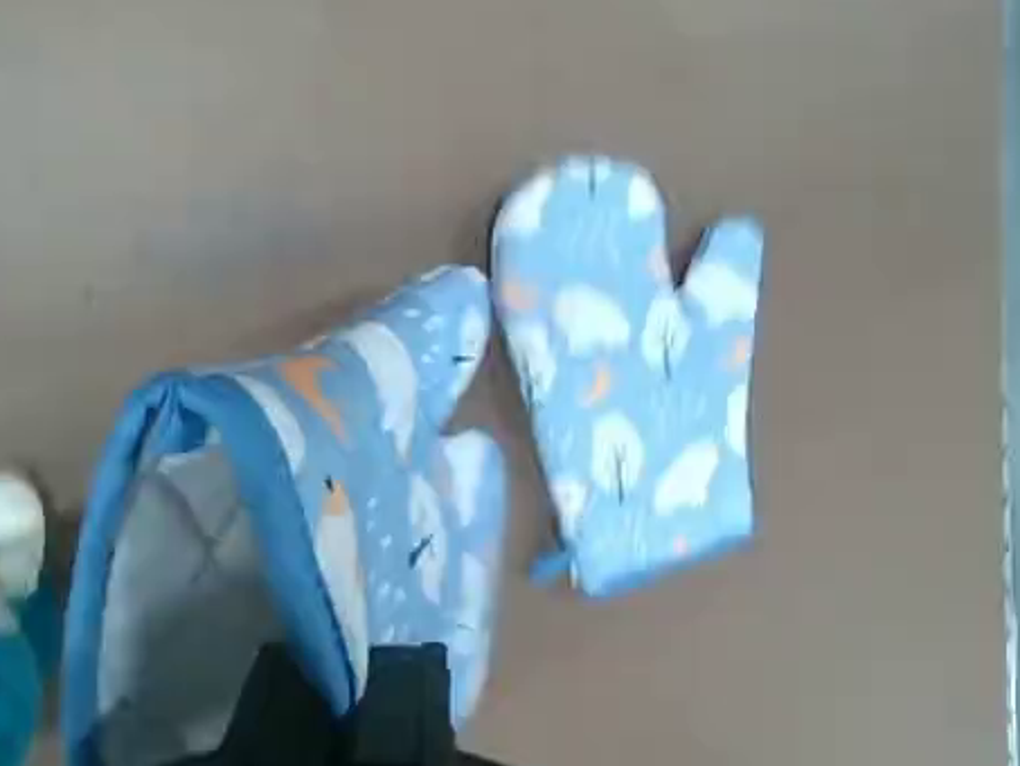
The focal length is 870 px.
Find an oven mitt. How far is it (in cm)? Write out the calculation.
Location: (631, 361)
Opposite edges: (627, 165), (627, 589)
Span in pixels = 589 - 165 = 424 px
Actual span: about 25.8 cm
Depth = focal length * actual span / span in pixels = 870 * 25.8 / 424 = 52.9 cm
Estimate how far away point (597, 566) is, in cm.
54.2
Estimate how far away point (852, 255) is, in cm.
55.9
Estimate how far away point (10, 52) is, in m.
0.41
